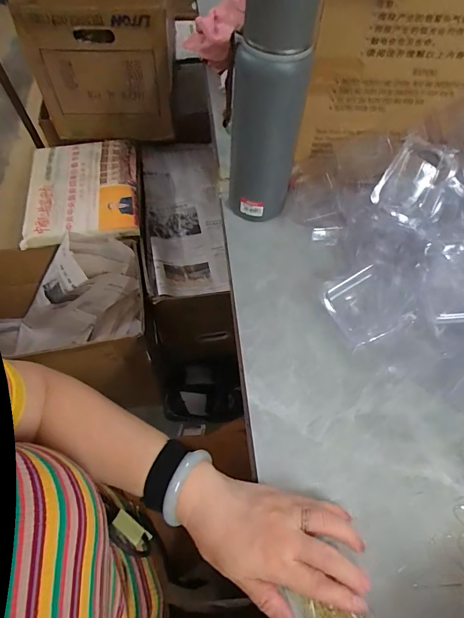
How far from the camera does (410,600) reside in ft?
1.061

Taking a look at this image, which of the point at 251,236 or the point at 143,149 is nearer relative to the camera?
the point at 251,236

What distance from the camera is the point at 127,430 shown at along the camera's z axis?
36.2 cm

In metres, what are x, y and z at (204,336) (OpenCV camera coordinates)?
(-0.080, 0.081, 1.099)

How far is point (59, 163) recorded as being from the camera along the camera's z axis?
1.024m

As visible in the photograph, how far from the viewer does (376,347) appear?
45.3 cm

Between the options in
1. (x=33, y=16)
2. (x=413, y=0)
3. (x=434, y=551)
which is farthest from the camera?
(x=33, y=16)

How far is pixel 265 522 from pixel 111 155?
1.013 metres

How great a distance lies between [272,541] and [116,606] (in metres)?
0.153

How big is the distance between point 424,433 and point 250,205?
0.352 m

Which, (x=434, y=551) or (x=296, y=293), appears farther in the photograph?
(x=296, y=293)

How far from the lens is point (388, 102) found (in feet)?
1.588

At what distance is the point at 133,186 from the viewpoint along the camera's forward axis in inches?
39.88

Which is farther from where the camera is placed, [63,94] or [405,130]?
[63,94]

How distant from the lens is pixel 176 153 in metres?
1.188

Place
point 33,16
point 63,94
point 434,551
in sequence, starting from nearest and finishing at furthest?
point 434,551, point 33,16, point 63,94

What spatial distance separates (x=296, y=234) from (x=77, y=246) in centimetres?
60.3

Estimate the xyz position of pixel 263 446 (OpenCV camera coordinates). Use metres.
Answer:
(0.032, 0.142, 0.388)

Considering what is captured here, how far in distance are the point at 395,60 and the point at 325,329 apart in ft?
1.079

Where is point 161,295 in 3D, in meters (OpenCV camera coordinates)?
(-0.164, -0.032, 0.880)

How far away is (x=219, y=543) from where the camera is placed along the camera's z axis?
0.317 meters

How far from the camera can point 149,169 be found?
115.7cm

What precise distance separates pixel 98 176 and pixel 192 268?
0.361m
